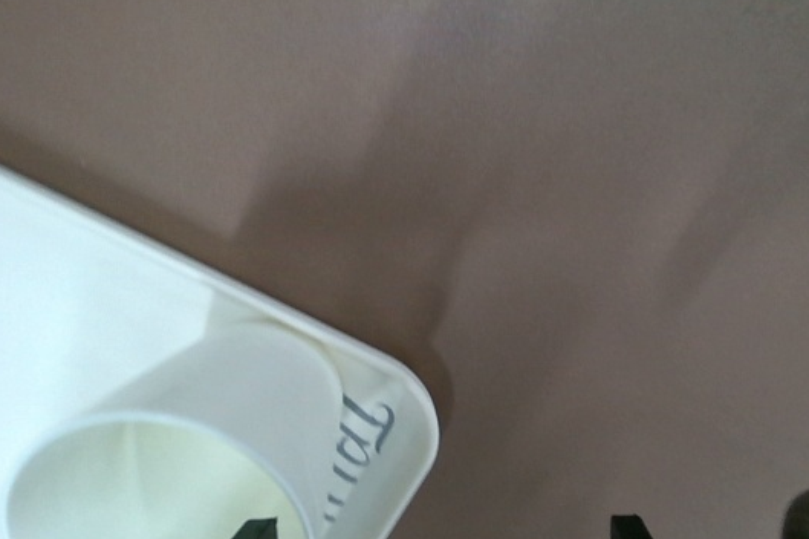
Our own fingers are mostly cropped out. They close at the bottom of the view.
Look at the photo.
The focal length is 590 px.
Operator question: is the cup at (132,495) to the gripper's left in this view? -> Yes.
How far ahead along the tool axis is the cup at (132,495) from the TCP, in cm? -> 1.6 cm from the fingertips.
